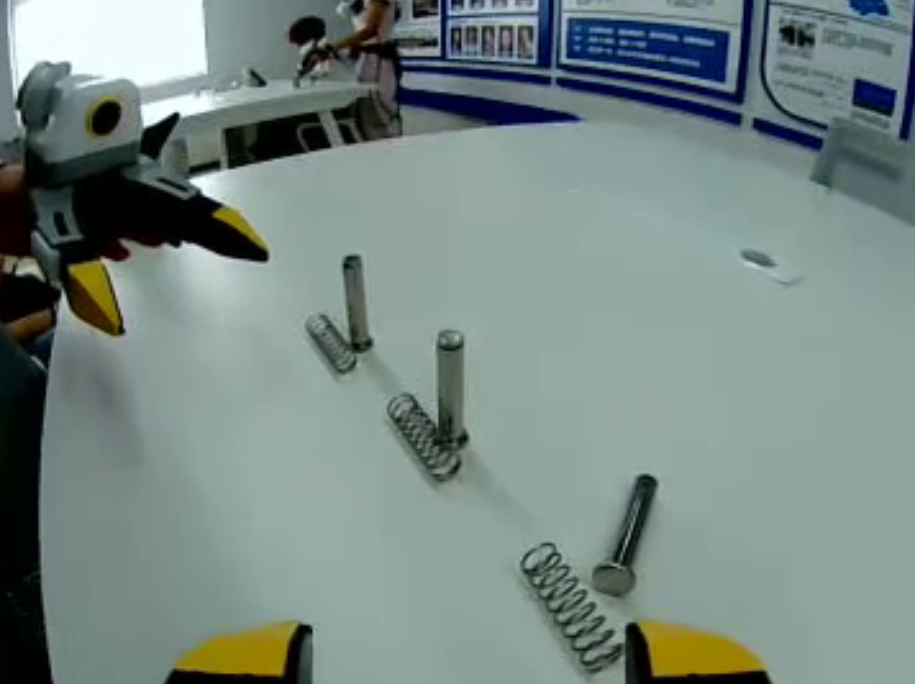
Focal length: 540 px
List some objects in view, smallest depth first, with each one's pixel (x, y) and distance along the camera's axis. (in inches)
metal pin: [613, 577]; 7.3 in
metal spring: [560, 590]; 7.5 in
metal pin: [449, 344]; 8.8 in
metal spring: [416, 429]; 10.2 in
metal pin: [360, 336]; 12.7 in
metal spring: [321, 329]; 13.0 in

